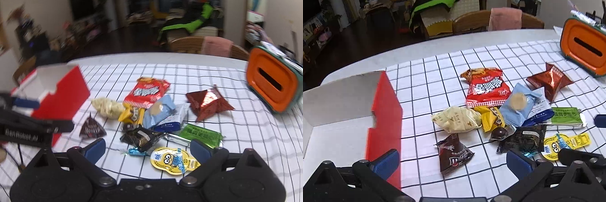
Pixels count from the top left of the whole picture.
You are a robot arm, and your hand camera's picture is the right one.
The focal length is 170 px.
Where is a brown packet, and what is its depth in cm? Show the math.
Pixel: (454, 156)
Edge pixels: (444, 139), (459, 166)
Size in the image = √((459 - 444)² + (166 - 139)²) = 31 px
Physical size ≈ 4.9 cm
Depth = focal length × physical size / size in the image = 170 × 4.9 / 31 = 26.9 cm
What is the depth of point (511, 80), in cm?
38.7
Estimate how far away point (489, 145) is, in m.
0.283
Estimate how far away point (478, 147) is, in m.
0.282
